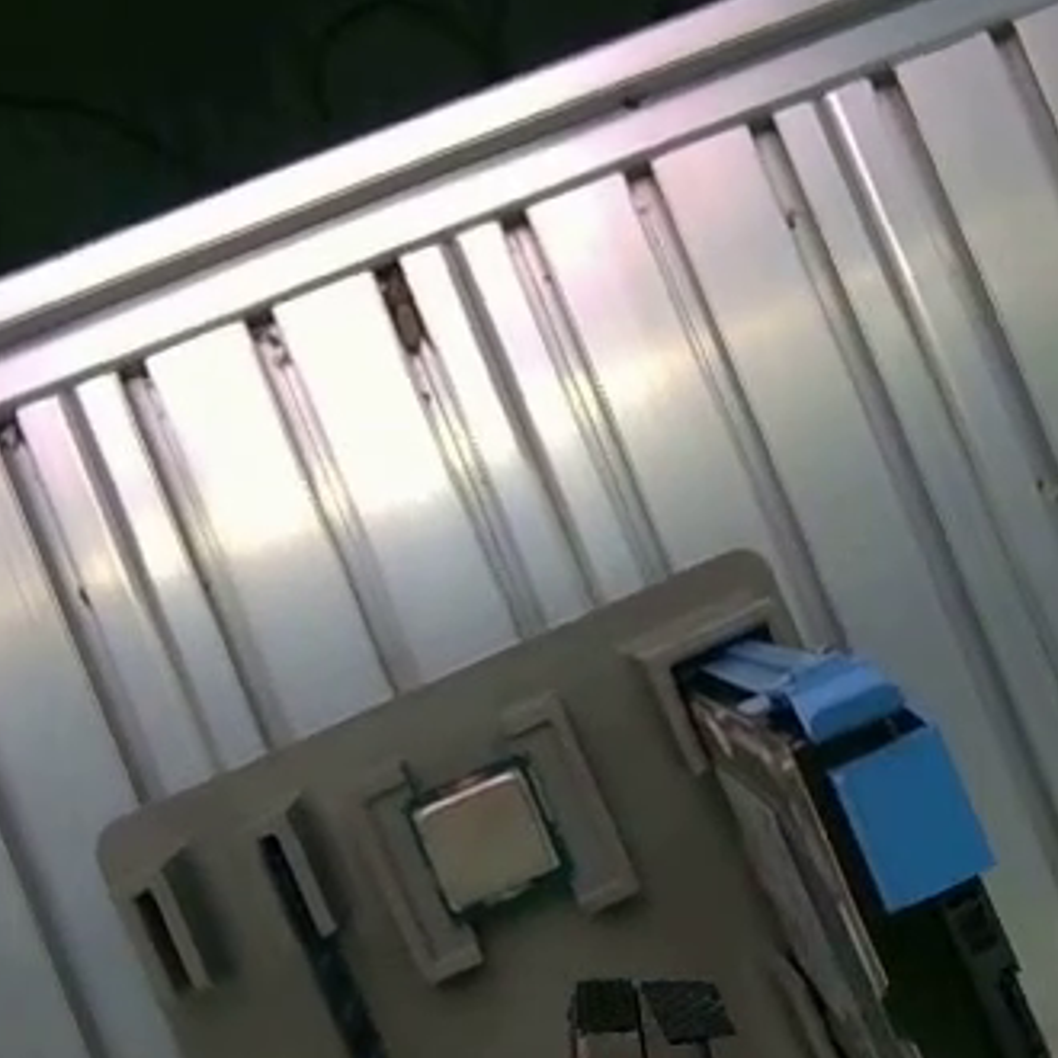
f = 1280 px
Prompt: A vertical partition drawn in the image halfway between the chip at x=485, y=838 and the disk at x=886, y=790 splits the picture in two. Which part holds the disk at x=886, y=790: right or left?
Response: right

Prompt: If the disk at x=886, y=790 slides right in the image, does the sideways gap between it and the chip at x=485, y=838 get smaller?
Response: no

